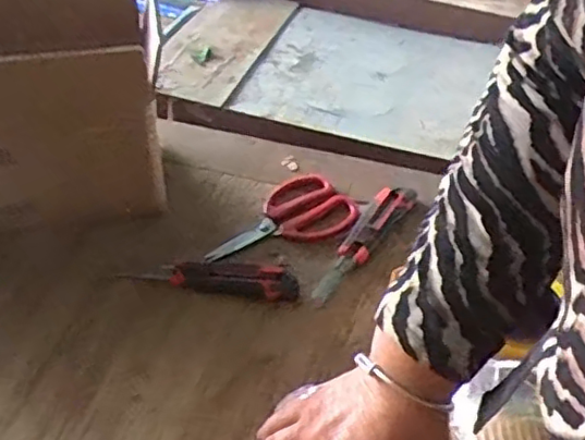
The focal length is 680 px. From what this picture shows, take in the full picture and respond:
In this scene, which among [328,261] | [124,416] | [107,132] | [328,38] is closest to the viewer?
[124,416]

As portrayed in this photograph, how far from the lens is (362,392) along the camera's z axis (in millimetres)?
436

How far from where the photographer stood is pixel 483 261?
394 mm

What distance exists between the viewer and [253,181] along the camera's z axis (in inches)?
33.56

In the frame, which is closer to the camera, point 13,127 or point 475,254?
point 475,254

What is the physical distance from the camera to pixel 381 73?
141.4 cm

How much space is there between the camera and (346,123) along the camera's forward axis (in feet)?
4.288

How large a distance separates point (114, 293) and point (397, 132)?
0.753m

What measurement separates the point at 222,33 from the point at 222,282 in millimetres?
912

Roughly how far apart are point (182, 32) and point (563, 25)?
1.215 m

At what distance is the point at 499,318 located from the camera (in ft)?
1.321

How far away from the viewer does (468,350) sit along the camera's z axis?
15.93 inches

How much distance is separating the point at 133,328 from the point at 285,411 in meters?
0.248

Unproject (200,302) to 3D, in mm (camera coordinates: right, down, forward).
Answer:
(-96, 86, 704)

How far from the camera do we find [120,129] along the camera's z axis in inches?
27.12

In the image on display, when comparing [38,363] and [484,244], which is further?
[38,363]

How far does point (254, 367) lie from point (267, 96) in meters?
0.793

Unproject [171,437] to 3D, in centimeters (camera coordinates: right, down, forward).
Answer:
(-10.8, 19.4, 59.7)

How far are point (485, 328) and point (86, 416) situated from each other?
1.231 feet

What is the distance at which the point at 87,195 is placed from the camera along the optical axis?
0.737 m

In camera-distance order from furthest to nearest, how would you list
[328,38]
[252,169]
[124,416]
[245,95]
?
[328,38], [245,95], [252,169], [124,416]

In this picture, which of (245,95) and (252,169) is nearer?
(252,169)

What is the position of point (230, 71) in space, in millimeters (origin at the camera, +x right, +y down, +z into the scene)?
(-128, -306, 1395)
